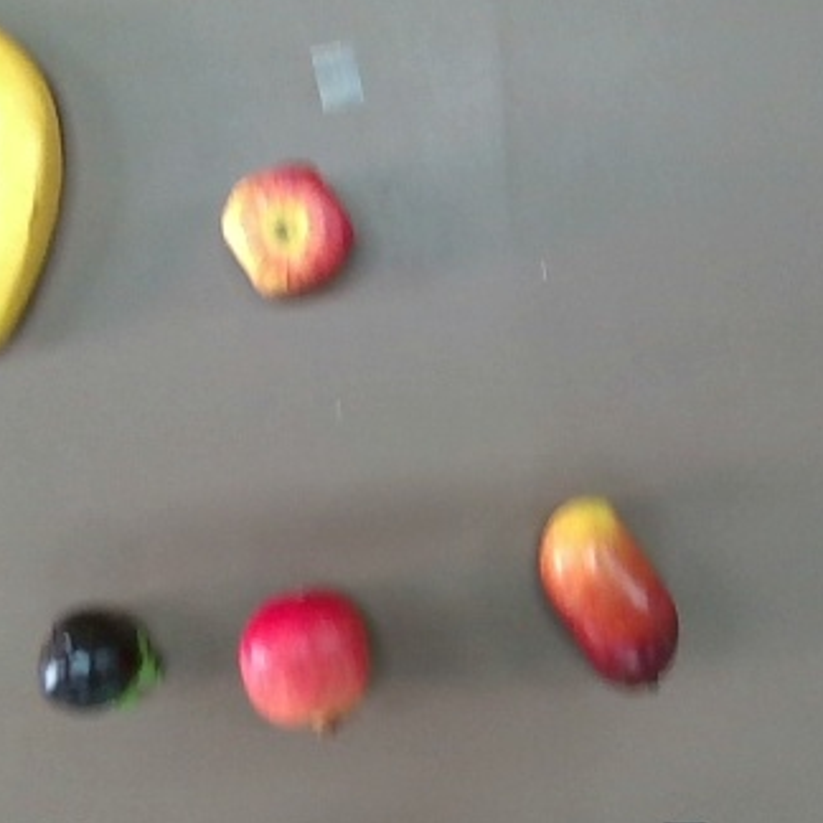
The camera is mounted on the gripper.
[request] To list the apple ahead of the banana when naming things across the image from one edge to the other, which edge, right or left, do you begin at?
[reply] right
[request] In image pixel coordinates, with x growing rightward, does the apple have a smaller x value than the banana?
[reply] no
